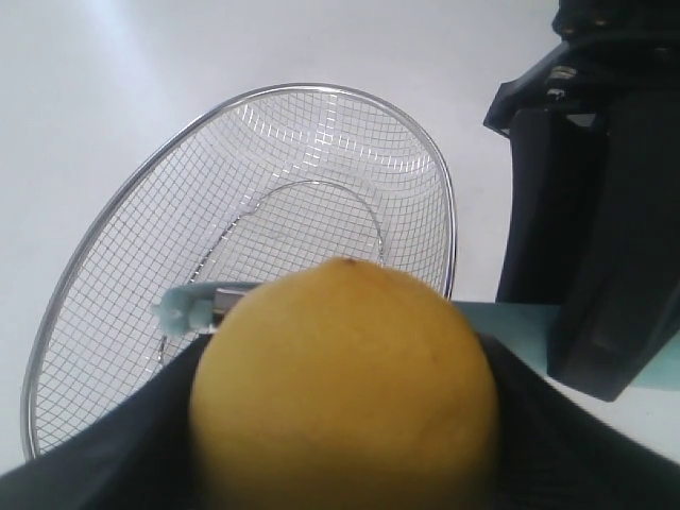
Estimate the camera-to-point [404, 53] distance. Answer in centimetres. 48.2
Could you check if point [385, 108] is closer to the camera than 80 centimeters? yes
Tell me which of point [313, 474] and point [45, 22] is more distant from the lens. point [45, 22]
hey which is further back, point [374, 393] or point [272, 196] point [272, 196]
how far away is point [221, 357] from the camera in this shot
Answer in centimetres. 8.6
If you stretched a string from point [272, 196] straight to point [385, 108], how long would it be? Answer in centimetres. 10.7
